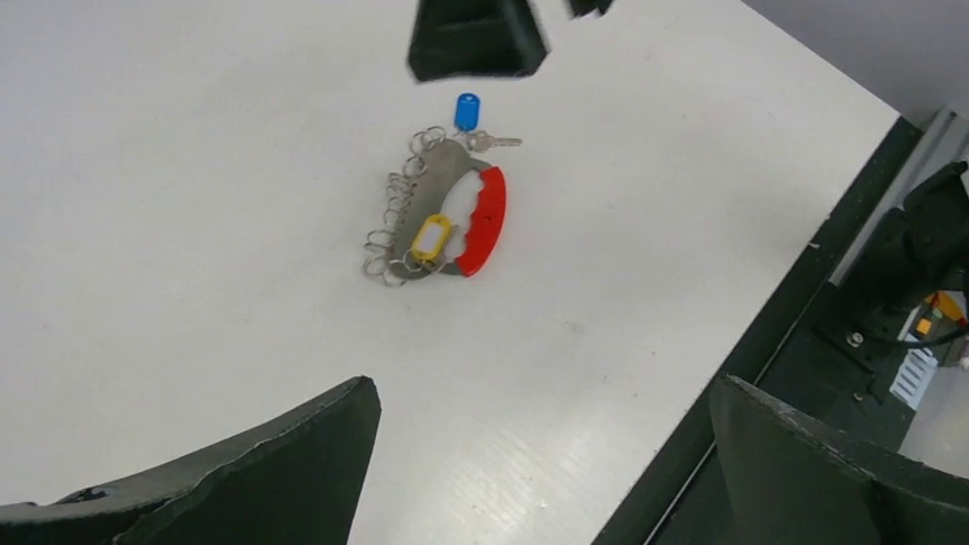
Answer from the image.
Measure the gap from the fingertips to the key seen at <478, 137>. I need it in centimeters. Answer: 44.5 cm
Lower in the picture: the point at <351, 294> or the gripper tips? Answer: the gripper tips
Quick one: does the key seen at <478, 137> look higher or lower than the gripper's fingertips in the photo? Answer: higher
